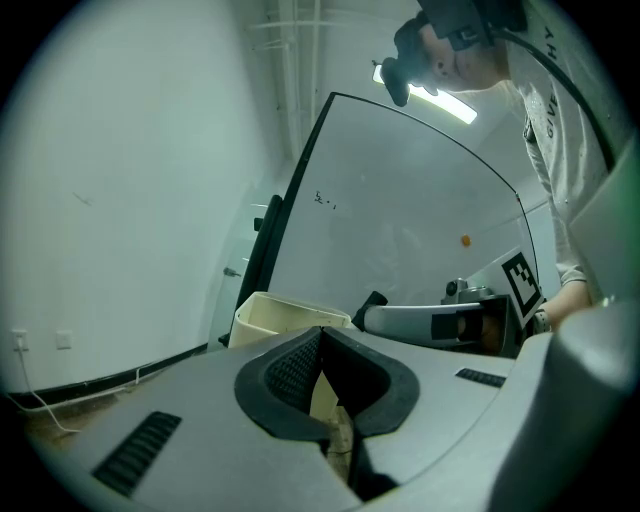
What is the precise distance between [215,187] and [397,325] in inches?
73.08

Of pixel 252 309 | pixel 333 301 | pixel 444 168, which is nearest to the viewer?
pixel 252 309

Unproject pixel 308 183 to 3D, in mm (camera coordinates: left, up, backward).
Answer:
(24, 147, -292)

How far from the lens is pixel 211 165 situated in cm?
117.9

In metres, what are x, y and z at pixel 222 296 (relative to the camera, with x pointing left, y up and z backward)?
(1.284, -0.545, -1.746)

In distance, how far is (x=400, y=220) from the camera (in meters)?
0.30

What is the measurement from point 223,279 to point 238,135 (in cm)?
180.7

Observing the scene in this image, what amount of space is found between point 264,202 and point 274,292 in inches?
102.73

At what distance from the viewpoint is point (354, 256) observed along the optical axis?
0.861 feet

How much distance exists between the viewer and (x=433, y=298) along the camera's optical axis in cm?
26.1

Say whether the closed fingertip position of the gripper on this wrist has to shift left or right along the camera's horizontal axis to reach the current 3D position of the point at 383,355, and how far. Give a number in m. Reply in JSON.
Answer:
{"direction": "right", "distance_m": 0.024}

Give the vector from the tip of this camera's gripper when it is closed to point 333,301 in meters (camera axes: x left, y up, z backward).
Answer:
(-0.013, -0.022, -0.129)

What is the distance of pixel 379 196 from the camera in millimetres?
305

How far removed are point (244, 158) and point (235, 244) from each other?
3.797 ft

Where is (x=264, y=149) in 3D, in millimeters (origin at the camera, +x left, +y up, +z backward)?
(883, 1676, -2026)

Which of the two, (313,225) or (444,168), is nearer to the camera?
(313,225)

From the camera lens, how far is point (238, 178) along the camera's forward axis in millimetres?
1661

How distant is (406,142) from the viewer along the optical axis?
0.39 metres

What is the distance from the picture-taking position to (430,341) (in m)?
0.09

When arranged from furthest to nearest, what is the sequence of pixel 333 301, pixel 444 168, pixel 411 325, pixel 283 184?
pixel 283 184
pixel 444 168
pixel 333 301
pixel 411 325

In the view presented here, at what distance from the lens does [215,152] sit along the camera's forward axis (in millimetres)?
1166

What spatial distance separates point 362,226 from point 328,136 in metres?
0.28

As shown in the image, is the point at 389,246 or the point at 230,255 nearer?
the point at 389,246

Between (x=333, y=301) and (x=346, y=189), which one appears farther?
(x=346, y=189)

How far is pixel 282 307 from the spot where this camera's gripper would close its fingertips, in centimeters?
8.5

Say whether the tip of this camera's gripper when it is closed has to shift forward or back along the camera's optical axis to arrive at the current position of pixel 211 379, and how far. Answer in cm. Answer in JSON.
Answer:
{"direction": "back", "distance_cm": 6.7}

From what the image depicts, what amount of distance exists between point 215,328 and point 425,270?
2252 millimetres
